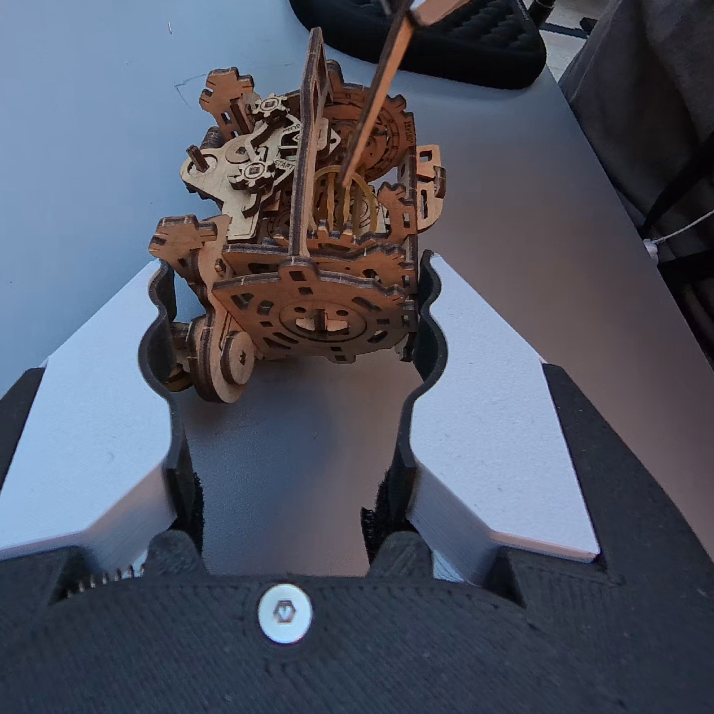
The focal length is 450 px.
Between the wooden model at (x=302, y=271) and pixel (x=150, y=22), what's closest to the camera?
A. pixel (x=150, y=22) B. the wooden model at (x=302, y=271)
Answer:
B
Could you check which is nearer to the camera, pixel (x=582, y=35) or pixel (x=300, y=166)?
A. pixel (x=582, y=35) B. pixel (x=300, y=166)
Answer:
B
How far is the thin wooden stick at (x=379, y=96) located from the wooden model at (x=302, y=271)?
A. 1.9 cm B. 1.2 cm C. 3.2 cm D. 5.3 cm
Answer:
D
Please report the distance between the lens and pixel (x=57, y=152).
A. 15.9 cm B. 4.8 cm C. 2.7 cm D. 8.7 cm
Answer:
A
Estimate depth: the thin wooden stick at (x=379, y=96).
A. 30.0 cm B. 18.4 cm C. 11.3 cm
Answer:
C
